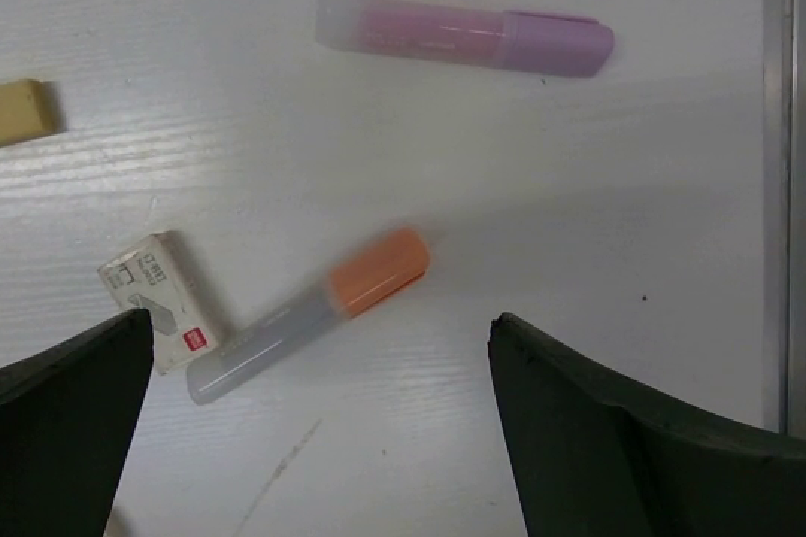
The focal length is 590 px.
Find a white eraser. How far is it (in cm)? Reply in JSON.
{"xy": [147, 278], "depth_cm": 24.4}
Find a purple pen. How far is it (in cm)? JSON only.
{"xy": [555, 45], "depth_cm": 23.4}
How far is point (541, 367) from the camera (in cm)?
11.1
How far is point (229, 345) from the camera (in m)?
0.252
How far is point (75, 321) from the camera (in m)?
0.262
